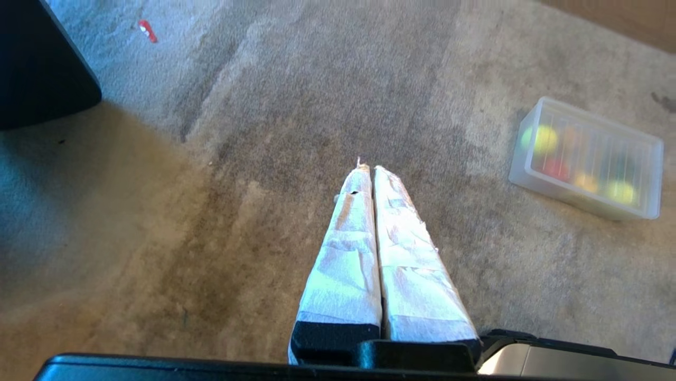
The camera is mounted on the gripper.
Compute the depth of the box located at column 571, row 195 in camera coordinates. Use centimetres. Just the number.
69.3
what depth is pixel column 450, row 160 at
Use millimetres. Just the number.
734
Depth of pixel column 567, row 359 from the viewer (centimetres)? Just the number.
40.1
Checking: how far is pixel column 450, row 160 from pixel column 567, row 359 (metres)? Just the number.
0.430
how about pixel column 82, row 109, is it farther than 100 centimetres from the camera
No
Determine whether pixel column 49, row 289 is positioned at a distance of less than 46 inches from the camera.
Yes
